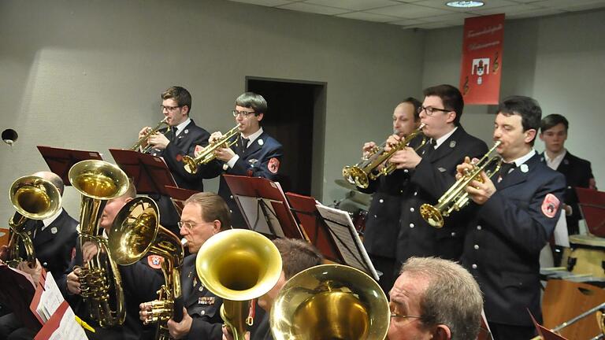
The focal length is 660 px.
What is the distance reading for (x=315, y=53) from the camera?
24.8ft

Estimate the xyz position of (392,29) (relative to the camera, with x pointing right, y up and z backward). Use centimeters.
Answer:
(111, 174, -811)

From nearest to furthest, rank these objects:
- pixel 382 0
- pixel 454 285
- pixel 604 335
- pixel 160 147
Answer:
pixel 454 285
pixel 604 335
pixel 160 147
pixel 382 0

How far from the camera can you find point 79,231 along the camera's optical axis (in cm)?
328

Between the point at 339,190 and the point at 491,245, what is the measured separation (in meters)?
4.69

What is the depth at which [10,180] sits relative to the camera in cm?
597

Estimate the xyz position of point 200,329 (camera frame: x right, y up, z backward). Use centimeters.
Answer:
(-44, -69, -282)

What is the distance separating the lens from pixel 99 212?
10.8 ft

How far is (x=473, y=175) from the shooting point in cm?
320

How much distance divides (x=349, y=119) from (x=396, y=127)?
3.52m

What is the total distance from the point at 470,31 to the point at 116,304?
5420 mm

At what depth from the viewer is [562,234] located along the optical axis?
3.67 meters

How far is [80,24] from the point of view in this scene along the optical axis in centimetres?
612

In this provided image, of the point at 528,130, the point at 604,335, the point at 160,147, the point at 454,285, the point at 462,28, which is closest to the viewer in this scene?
the point at 454,285

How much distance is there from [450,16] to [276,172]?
3241 millimetres

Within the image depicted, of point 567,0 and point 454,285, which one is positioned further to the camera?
point 567,0

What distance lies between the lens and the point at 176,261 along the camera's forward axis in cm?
284

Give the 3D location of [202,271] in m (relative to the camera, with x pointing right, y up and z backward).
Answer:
(-0.31, -0.32, -2.05)

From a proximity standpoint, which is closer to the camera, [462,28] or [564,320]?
[564,320]

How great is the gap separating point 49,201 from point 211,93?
3.47m

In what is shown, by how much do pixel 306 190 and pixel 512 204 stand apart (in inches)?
198

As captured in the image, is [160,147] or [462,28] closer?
[160,147]

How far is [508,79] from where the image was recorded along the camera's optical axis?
731 centimetres
